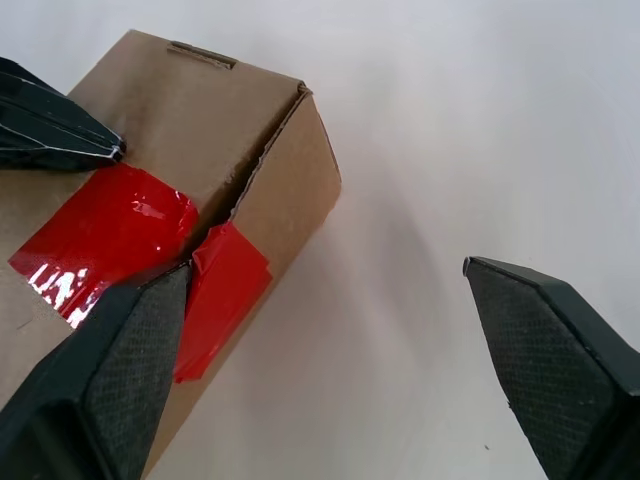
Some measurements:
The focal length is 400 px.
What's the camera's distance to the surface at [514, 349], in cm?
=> That's 8.0 cm.
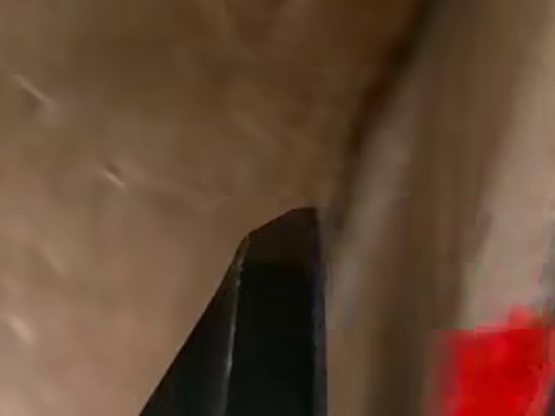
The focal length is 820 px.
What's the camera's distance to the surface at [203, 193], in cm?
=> That's 9.9 cm.
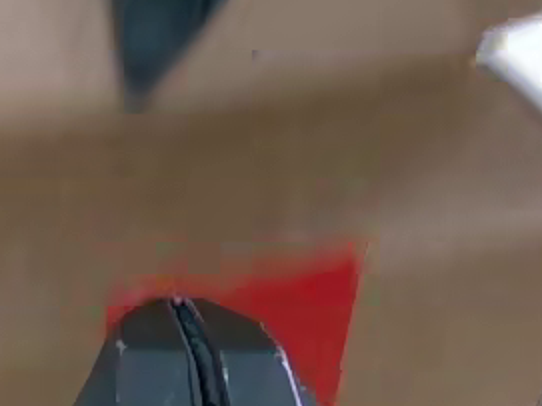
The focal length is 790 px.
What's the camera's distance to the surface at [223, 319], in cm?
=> That's 8.0 cm.
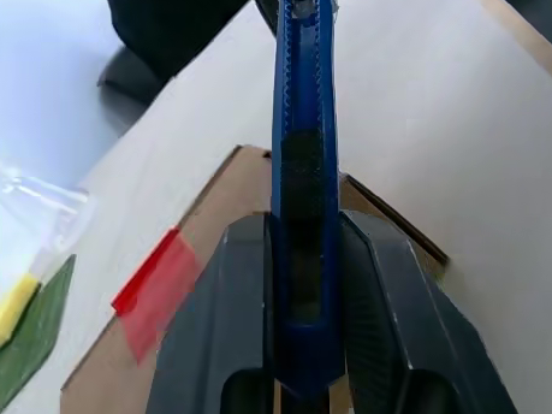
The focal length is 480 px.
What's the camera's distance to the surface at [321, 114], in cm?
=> That's 10.7 cm.
